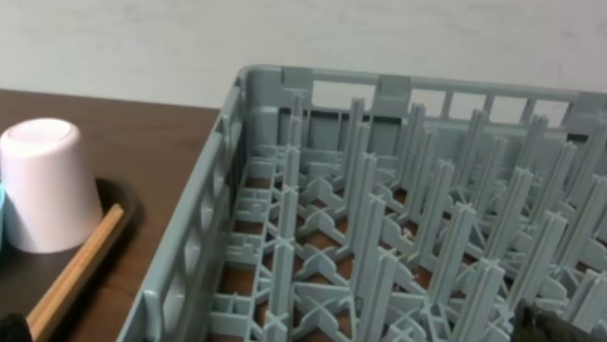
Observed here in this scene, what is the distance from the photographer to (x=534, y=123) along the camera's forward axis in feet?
1.447

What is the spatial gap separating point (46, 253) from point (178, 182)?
13.9 cm

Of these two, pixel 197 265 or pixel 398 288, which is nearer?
pixel 197 265

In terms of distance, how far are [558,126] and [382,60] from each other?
19.8 cm

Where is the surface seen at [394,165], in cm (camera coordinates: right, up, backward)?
(8.7, 0.6, -48.0)

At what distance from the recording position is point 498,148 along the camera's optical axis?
40.8 centimetres

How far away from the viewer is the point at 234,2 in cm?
55.1

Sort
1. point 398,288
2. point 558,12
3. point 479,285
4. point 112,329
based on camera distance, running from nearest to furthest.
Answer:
1. point 479,285
2. point 112,329
3. point 398,288
4. point 558,12

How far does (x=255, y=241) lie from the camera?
1.227ft

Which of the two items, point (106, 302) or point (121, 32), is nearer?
point (106, 302)

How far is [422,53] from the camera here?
0.570m

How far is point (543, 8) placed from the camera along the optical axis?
542 mm

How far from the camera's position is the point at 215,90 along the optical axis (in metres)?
0.605

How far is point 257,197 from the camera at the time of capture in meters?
0.427

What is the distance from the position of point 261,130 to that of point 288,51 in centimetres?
13.8

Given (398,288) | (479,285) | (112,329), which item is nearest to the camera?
(479,285)

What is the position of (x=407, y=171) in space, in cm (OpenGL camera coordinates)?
(9.7, 0.0, -46.7)

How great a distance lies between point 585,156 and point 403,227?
0.623 feet

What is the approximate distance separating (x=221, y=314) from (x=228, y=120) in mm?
141

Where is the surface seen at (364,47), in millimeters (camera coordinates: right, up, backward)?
(70, 144, -570)

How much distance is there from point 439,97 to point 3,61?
0.541 meters

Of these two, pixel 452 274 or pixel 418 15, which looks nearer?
pixel 452 274

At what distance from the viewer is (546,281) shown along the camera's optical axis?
1.169 ft
